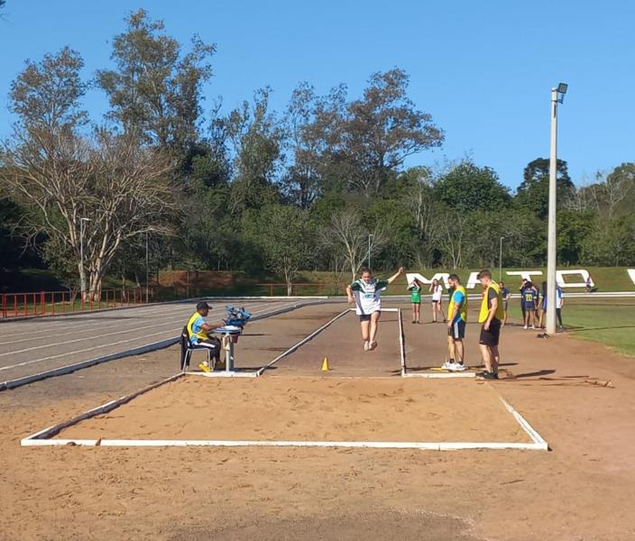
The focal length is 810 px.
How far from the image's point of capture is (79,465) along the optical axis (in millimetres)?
7750

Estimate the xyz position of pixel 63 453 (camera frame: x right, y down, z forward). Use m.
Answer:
(-2.60, 1.87, 8.27)

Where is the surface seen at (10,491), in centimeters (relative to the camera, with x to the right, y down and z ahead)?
(-260, 188, 685)

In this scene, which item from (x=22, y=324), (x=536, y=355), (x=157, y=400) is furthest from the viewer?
(x=22, y=324)

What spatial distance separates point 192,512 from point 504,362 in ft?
39.9

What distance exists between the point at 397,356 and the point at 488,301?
5156 mm

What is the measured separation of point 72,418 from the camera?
9938 mm

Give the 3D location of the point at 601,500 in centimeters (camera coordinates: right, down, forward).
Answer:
(230, 187, 655)

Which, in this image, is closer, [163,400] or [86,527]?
[86,527]

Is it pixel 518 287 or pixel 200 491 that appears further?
pixel 518 287

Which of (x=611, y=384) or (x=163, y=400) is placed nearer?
(x=163, y=400)

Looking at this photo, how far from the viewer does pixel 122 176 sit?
2227 inches

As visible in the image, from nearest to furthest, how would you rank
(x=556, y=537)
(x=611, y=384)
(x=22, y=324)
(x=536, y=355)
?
(x=556, y=537), (x=611, y=384), (x=536, y=355), (x=22, y=324)

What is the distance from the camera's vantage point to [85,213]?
57094 millimetres

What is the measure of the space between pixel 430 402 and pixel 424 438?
244 cm

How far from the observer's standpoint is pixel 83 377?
14.7 metres

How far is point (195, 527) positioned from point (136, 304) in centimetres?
5087

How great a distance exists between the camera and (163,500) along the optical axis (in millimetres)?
6555

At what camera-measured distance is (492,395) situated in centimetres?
1191

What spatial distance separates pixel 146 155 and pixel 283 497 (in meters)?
53.0

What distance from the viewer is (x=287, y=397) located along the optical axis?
11.8 m

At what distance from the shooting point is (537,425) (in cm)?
981

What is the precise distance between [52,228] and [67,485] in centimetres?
5330
